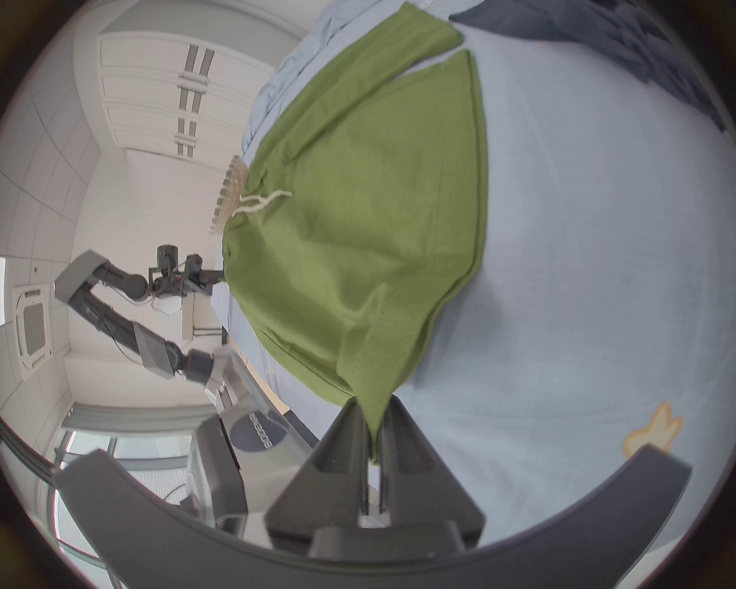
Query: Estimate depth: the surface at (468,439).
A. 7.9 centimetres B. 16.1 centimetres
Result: A
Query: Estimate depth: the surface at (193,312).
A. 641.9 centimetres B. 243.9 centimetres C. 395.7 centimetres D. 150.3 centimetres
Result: B
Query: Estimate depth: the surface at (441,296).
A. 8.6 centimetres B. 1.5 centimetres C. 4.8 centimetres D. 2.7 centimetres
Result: A
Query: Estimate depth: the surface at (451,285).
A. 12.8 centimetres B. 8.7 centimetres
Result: B
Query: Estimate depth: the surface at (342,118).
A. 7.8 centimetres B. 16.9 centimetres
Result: B
